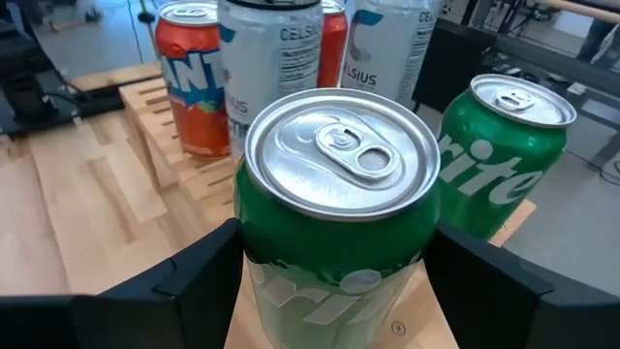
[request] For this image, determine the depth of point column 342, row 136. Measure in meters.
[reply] 0.090 m
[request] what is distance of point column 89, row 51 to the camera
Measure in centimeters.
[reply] 267.8 cm
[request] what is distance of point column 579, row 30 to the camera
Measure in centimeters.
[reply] 332.6 cm
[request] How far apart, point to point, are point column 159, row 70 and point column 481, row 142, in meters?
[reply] 0.799 m
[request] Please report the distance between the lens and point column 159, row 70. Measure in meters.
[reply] 0.772 m
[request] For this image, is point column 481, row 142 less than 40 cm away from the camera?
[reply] yes
